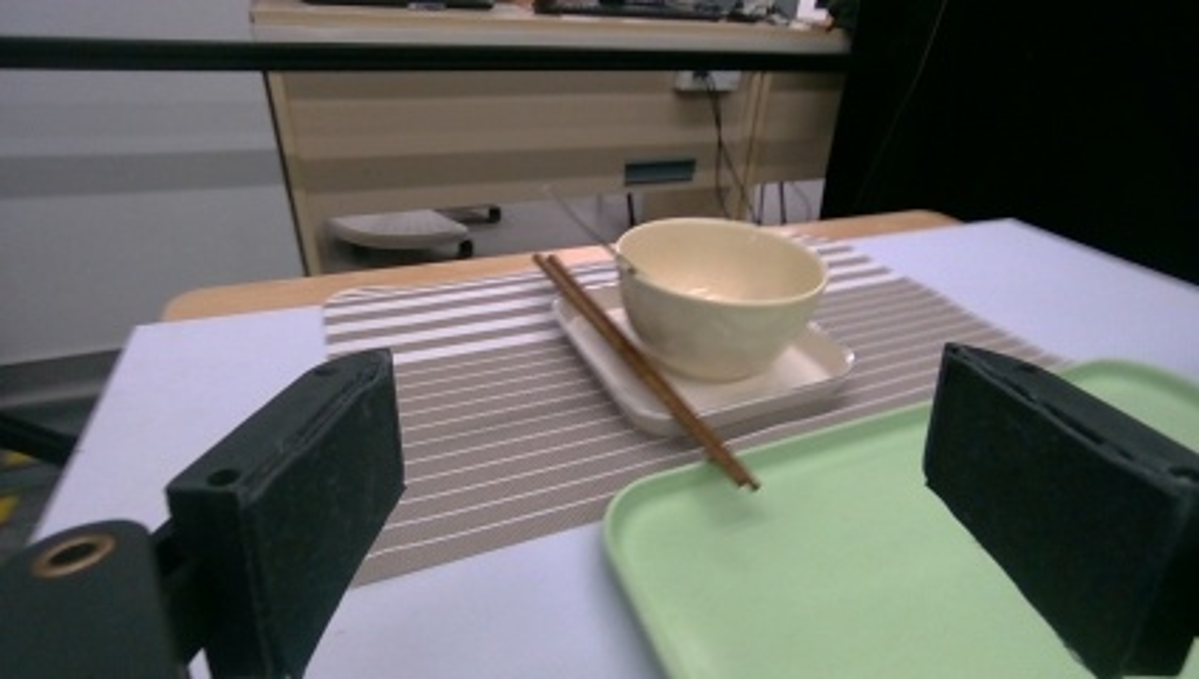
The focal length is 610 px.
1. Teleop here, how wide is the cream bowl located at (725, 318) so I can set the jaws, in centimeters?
roughly 10.1 cm
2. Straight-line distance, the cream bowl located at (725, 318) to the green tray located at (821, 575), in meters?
roughly 0.124 m
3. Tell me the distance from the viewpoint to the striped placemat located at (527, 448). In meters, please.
roughly 0.299 m
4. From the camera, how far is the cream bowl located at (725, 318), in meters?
roughly 0.304 m
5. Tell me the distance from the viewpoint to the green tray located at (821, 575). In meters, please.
roughly 0.240 m
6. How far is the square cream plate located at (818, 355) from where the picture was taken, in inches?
roughly 14.8 in
